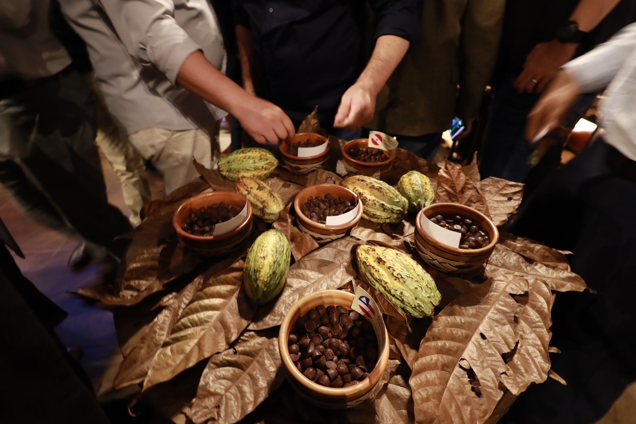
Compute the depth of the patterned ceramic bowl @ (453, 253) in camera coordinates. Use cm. 61.0 cm.
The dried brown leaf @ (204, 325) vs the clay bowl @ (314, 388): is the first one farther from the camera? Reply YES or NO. YES.
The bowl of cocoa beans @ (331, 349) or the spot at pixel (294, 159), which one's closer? The bowl of cocoa beans @ (331, 349).
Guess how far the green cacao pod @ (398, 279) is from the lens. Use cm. 58.7 cm.
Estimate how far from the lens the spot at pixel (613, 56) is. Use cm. 57.5 cm.
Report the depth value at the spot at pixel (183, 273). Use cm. 66.5 cm.
